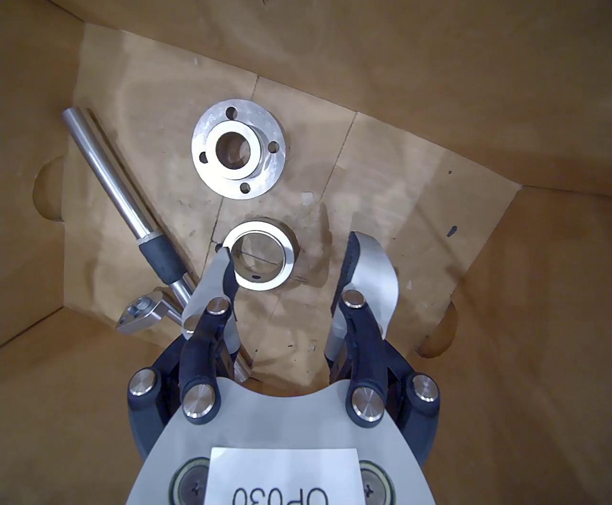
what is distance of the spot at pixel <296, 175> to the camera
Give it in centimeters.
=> About 48.5 cm.
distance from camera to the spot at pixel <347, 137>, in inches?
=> About 17.9 in.
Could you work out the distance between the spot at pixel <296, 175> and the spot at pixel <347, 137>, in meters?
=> About 0.128 m.
